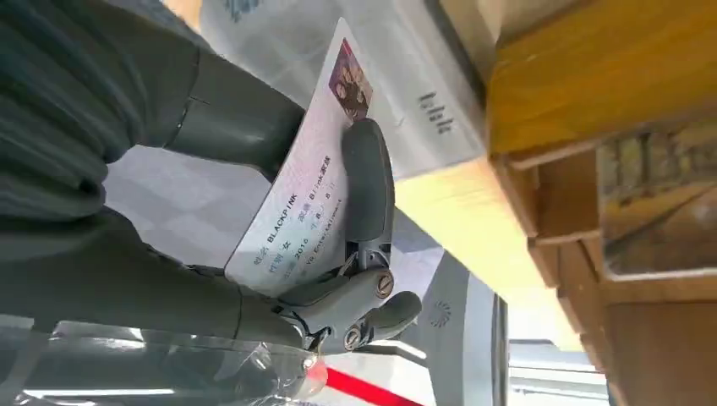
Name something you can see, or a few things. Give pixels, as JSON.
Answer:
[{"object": "white printed card", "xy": [291, 216]}, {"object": "box", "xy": [609, 101]}, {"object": "flat white sensor", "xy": [415, 94]}]

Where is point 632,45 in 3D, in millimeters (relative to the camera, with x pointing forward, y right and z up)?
(109, 82, 48)

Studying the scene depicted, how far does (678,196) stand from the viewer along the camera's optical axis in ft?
0.257

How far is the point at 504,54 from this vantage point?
146 millimetres

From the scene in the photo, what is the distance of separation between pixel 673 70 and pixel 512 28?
0.220 ft

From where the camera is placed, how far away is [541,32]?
0.455ft

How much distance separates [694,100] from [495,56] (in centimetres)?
7.6

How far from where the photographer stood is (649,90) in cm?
9.7

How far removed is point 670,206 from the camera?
0.078 meters

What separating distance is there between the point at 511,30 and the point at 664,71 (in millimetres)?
66

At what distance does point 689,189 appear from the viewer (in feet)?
0.254

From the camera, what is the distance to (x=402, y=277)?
7.653 feet

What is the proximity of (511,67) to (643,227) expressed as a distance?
8.3 centimetres

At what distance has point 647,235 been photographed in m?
0.077

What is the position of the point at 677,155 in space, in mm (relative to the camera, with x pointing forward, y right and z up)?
(84, 74, 12)
